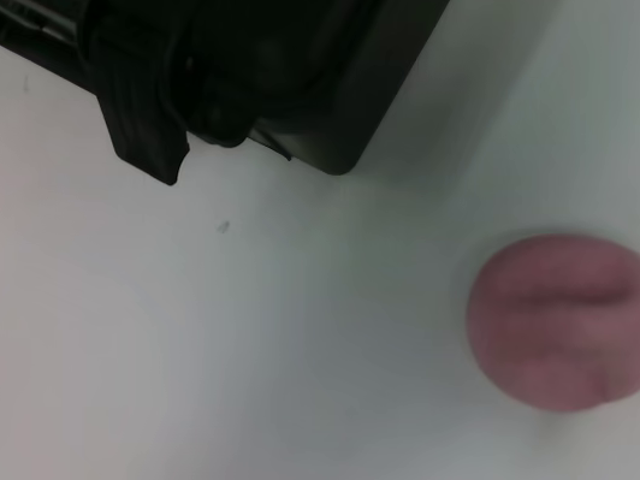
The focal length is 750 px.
[INFO] farther item, the peach at column 569, row 320 vs point column 266, row 47: peach at column 569, row 320
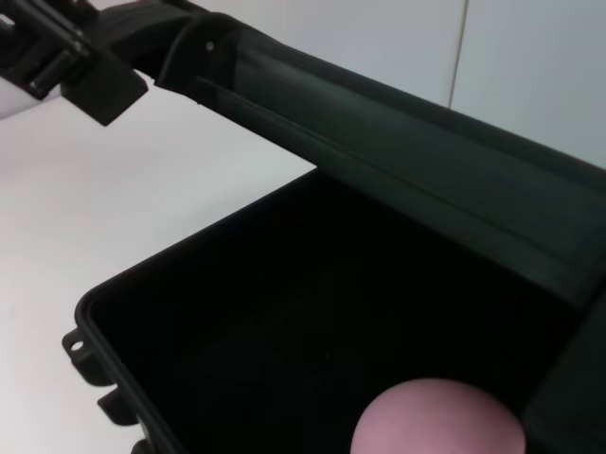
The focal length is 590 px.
[INFO] farther item, the tilted lid at column 397, row 133 vs the box at column 284, row 312: box
